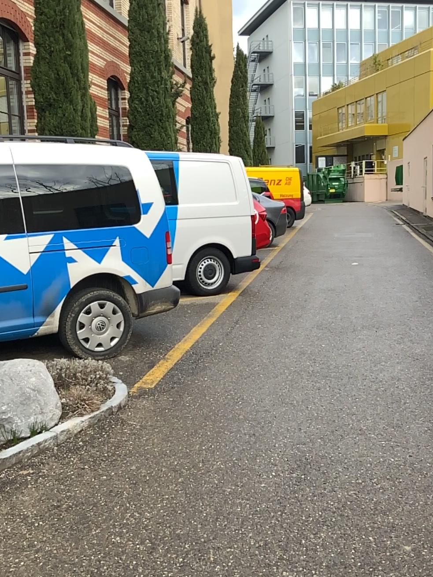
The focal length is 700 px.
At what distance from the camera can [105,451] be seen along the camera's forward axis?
13.1ft

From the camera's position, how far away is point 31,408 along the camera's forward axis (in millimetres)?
4140

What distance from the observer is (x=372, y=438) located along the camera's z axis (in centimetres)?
409

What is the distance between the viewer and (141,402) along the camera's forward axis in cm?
484

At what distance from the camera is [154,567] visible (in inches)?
110

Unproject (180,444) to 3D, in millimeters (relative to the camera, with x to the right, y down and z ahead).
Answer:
(-207, 914, 4091)

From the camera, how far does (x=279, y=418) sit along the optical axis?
176 inches

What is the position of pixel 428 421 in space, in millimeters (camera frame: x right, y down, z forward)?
(1318, 833, 4313)

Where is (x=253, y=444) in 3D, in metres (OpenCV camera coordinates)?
(0.21, 0.91, 4.06)

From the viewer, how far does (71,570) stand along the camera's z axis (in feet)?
9.19

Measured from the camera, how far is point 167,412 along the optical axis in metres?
4.64

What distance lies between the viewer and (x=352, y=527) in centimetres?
308
